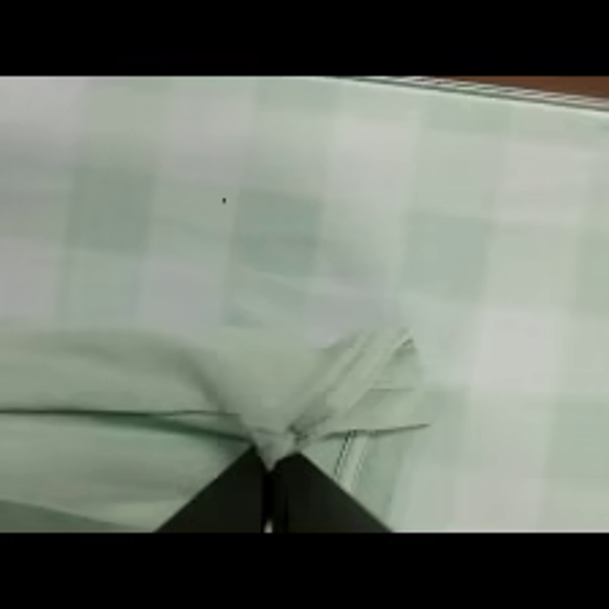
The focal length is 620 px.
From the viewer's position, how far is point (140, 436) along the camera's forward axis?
0.918 ft

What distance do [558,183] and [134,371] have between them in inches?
8.52

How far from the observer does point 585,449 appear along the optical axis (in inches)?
11.37

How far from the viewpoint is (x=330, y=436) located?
281 mm

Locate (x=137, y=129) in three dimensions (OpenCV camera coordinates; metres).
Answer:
(-0.060, -0.100, 0.297)

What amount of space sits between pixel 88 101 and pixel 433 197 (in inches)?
6.69

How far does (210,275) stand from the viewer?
29.4 cm

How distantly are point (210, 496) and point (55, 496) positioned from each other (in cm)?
15.6

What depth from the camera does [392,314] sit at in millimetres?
292

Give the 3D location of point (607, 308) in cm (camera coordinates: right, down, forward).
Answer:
(15.9, -1.4, 29.1)

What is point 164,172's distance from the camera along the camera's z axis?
29.6 cm

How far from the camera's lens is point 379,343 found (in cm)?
28.9

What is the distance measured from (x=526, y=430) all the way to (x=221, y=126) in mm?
202

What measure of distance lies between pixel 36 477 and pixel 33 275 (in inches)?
3.68

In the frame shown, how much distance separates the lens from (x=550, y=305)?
0.29m

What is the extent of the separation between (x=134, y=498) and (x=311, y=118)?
7.70 inches

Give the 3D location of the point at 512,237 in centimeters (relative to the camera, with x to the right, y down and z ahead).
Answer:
(11.6, -4.7, 29.2)

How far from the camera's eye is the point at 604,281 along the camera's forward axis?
291 millimetres
